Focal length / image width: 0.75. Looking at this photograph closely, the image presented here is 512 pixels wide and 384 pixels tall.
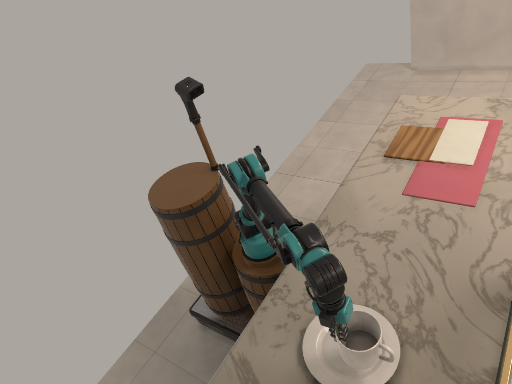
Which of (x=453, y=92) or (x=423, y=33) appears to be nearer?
(x=453, y=92)

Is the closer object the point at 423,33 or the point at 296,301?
the point at 296,301

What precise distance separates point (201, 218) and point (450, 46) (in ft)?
11.55

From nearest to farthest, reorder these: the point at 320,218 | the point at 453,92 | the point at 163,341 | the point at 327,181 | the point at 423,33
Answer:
the point at 320,218 < the point at 163,341 < the point at 327,181 < the point at 453,92 < the point at 423,33

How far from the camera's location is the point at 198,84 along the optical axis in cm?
157.5

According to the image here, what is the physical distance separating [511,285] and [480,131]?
2.544 ft

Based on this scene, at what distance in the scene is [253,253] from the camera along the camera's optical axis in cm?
166.3

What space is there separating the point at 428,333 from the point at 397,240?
13.60 inches

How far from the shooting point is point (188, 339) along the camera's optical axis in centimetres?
238.8

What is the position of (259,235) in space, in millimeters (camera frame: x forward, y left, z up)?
(1626, -15, -183)

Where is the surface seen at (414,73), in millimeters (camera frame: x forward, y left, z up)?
(4261, -1750, 1309)

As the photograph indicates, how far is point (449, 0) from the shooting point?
370.2cm

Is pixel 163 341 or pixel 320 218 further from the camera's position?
pixel 163 341

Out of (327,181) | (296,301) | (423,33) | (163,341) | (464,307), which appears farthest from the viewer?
(423,33)

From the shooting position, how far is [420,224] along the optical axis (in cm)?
133.5

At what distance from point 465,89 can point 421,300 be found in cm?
331.5

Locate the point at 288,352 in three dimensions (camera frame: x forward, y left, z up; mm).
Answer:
(1104, -93, -459)

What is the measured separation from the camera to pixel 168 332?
8.098 feet

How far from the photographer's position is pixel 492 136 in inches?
62.29

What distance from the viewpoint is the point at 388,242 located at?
4.305 feet

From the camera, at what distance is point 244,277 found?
67.72 inches

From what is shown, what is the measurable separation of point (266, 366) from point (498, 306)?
2.150 ft

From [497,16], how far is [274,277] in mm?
3512
